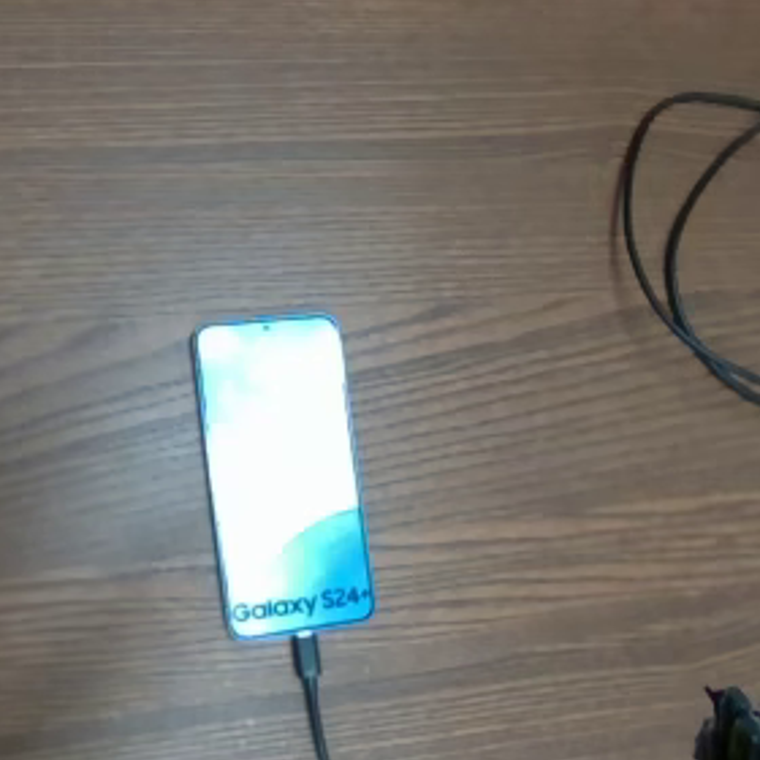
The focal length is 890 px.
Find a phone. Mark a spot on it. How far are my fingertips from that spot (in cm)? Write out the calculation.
Where the fingertips would meet: pixel (276, 748), depth ~ 9.5 cm
Phone: pixel (272, 378), depth ~ 44.7 cm
Forward = object depth - fingertip depth = 44.7 - 9.5 = 35.2 cm
Right of the fingertips ~ -0.5 cm
Down from the fingertips ~ -6.3 cm
Total distance = sqrt(forward**2 + right**2 + down**2) = sqrt(35.2**2 + (-0.5)**2 + (-6.3)**2) = 35.8 cm
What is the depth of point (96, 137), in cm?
44.8
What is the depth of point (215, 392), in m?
0.44
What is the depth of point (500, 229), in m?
0.49
